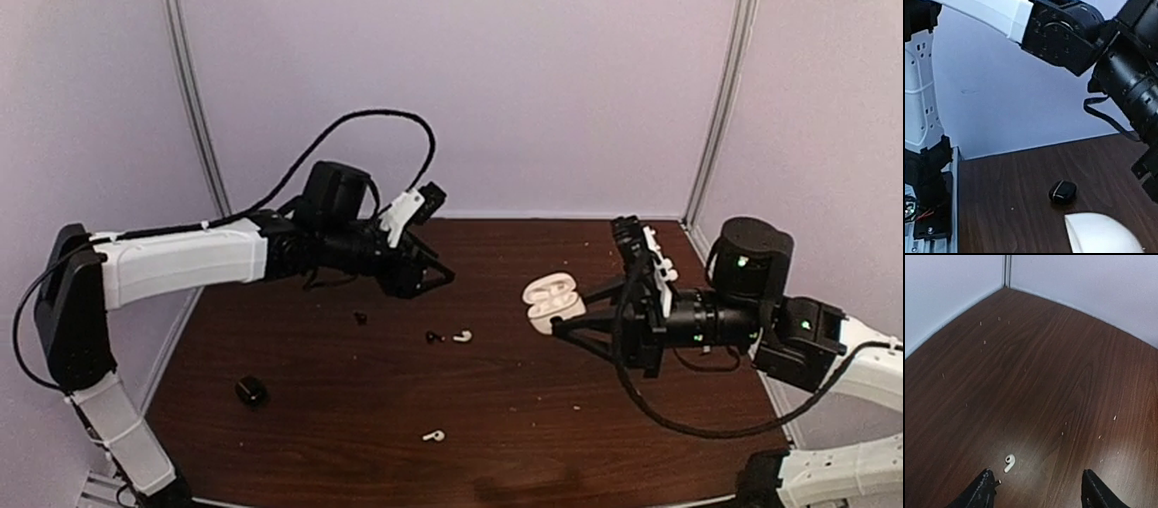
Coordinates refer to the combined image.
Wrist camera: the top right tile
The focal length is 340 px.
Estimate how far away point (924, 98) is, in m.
0.496
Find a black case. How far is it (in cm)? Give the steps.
Location: (1063, 191)
Edge pixels: (1049, 192), (1076, 195)
Size in pixels = √((1076 - 1049)² + (195 - 192)²) = 27 px
Physical size ≈ 5.0 cm
Distance = focal length · physical size / size in pixels = 340 · 5.0 / 27 = 63.0 cm
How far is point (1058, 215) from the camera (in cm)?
58.6
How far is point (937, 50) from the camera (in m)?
0.692
